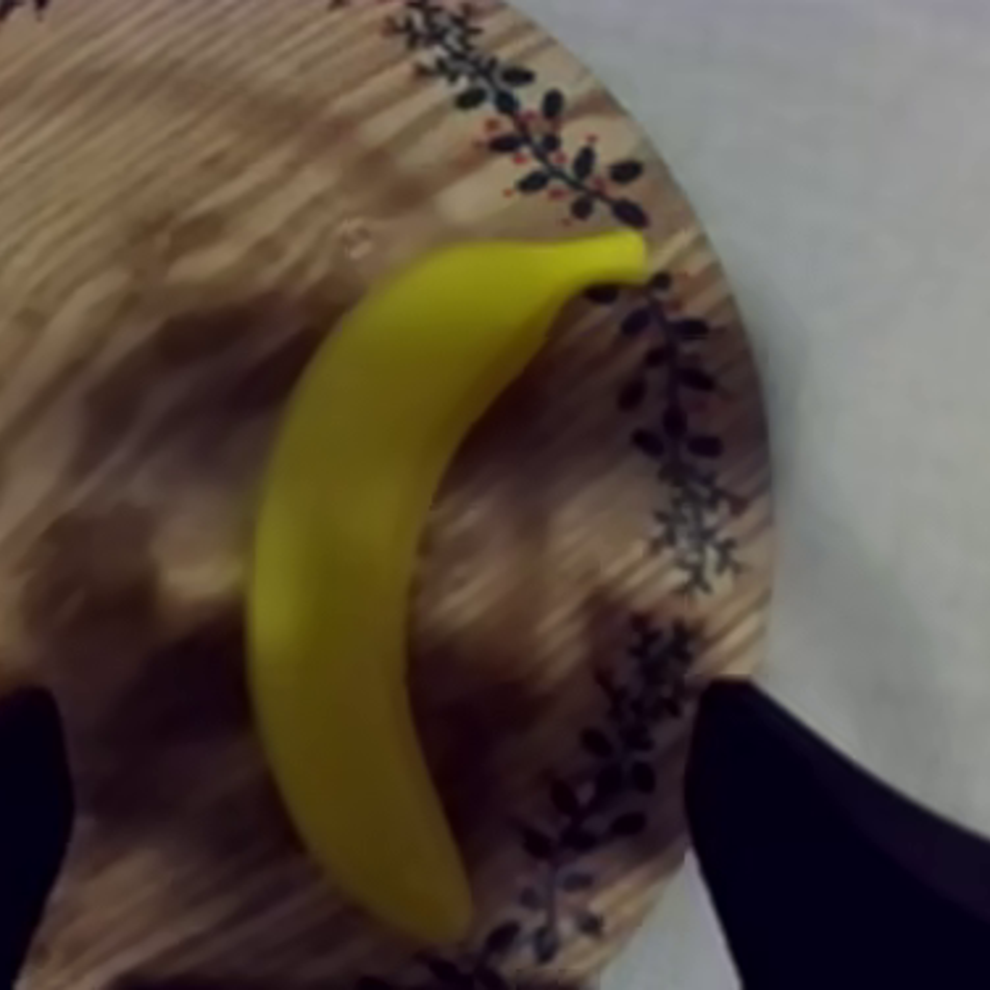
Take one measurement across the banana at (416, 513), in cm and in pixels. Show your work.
True size ≈ 12.5 cm
Edge pixels: (322, 863), (491, 241)
Apparent size = sqrt((491 - 322)^2 + (863 - 241)^2) = 645 px
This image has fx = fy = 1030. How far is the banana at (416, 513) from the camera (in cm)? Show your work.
Depth = focal length * true size / apparent size = 1030 * 12.5 / 645 = 20.0 cm
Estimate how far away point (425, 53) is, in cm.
21.8
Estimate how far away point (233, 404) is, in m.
0.219
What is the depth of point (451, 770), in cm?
20.6
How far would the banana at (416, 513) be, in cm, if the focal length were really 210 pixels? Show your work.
Depth = focal length * true size / apparent size = 210 * 12.5 / 645 = 4.1 cm
